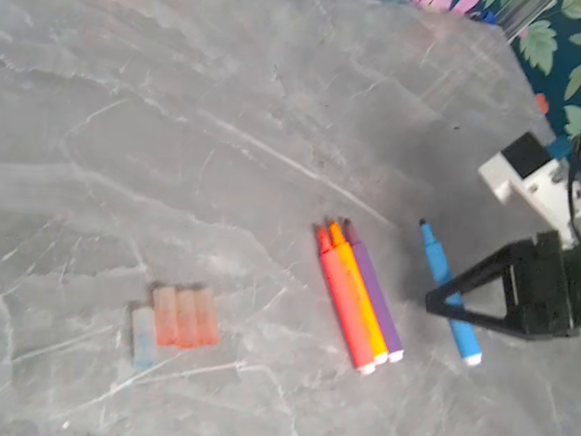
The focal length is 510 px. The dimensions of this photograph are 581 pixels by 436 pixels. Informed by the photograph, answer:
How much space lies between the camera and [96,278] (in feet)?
1.090

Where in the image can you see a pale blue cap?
(142, 335)

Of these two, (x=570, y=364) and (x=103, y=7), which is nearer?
(x=103, y=7)

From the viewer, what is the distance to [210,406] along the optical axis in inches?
13.15

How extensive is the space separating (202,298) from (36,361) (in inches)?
4.60

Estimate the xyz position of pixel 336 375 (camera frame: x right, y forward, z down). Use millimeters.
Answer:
(33, 401, 118)

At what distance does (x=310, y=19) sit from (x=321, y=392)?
15.30 inches

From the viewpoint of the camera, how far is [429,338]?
0.474 m

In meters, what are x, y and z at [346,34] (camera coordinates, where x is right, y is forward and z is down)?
(0.058, 0.623, -0.191)

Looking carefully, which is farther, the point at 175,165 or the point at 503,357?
the point at 503,357

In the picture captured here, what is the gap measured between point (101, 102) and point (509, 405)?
17.36 inches

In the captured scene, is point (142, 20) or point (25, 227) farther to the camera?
point (142, 20)

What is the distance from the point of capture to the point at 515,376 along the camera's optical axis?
51.4 centimetres

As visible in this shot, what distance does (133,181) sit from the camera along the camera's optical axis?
1.256 feet

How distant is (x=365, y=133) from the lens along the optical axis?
55.7 cm

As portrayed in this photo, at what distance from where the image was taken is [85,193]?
356 millimetres

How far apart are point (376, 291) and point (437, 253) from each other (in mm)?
85

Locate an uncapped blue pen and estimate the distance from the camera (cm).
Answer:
(440,260), 49.1 cm

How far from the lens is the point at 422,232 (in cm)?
51.5
